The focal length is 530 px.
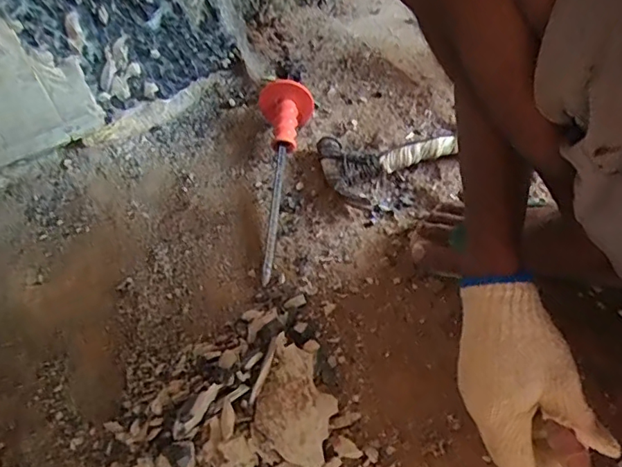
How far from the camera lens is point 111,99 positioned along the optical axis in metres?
1.029

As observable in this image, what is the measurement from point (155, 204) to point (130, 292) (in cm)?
12.1

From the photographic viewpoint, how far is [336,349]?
1.877 feet

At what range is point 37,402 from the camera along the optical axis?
547 mm

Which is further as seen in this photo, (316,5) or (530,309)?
(316,5)

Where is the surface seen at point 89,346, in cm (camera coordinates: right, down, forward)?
(-24.7, 12.6, 58.7)

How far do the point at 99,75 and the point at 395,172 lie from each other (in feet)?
2.035

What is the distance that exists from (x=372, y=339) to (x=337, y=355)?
4.3 centimetres

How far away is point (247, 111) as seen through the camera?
0.734 m

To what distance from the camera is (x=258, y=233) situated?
662mm

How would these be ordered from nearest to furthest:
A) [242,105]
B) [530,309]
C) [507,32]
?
[507,32]
[530,309]
[242,105]

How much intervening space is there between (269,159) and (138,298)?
0.249 m

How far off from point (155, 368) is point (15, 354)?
0.159 metres

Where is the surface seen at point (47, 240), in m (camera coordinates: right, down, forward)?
(-0.323, 0.008, 0.646)

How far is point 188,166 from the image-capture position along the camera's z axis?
709mm

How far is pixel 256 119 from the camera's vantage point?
0.732m

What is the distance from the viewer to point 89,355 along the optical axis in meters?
0.581

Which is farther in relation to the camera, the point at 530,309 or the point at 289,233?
the point at 289,233

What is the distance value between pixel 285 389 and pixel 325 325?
91 millimetres

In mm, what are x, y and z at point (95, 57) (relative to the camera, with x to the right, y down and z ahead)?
(-397, -323, 970)

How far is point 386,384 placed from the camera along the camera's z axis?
54.9 centimetres

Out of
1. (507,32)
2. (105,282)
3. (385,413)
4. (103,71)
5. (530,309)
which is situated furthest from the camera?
(103,71)

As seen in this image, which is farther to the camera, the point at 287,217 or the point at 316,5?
the point at 316,5
